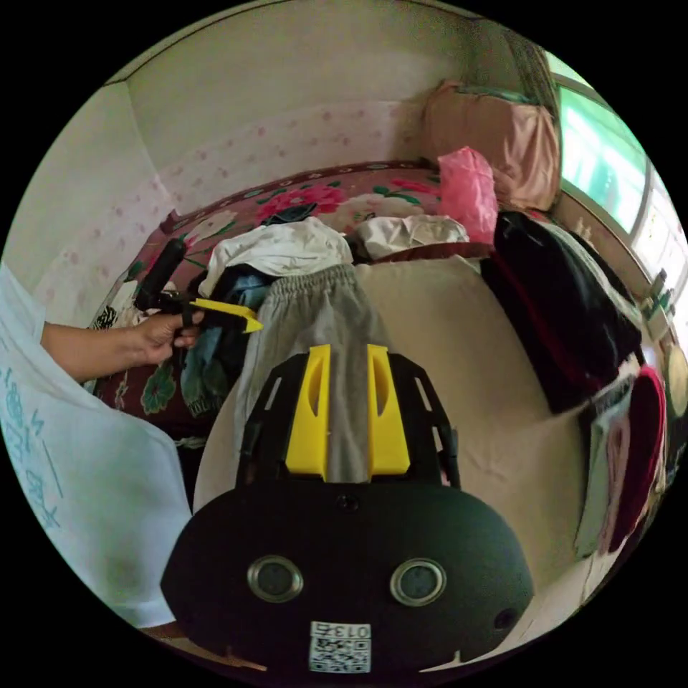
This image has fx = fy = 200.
> How far is the spot at x=331, y=280 from me, looking through this camera?
around 38.4 centimeters
> How far is the spot at x=302, y=304 from me, looking through this camera?
around 38.2 centimeters
> How far is the spot at x=335, y=312 from me, looking through this camera?
around 36.0 centimeters
